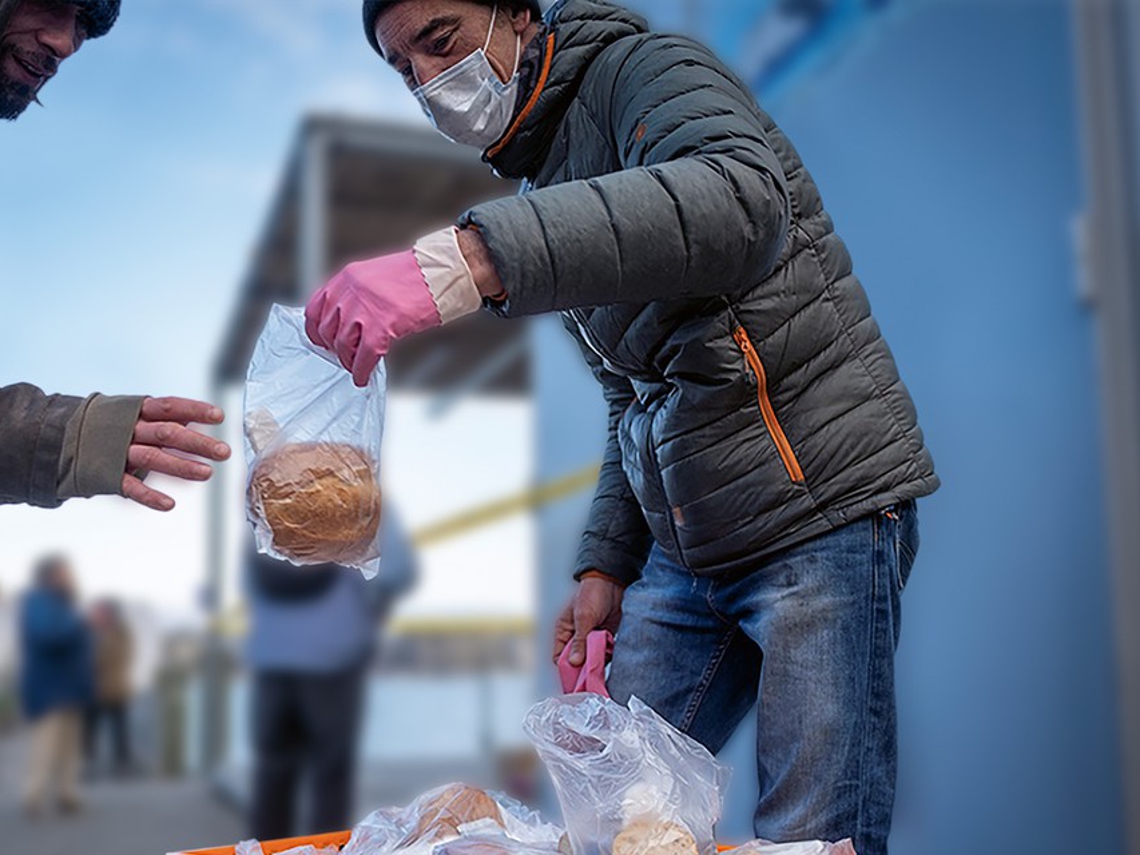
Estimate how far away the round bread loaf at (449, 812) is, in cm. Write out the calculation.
Edge pixels: (407, 840), (501, 815)
Physical span ≈ 8.3 cm
Apparent span = sqrt((501 - 407)^2 + (840 - 815)^2) = 97 px
Focal length ≈ 1210 px
Depth = focal length * physical span / apparent span = 1210 * 8.3 / 97 = 103.5 cm
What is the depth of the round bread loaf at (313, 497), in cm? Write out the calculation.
Edge pixels: (249, 504), (382, 504)
Physical span ≈ 11.0 cm
Apparent span = 382 - 249 = 133 px
Depth = focal length * physical span / apparent span = 1210 * 11.0 / 133 = 100.1 cm
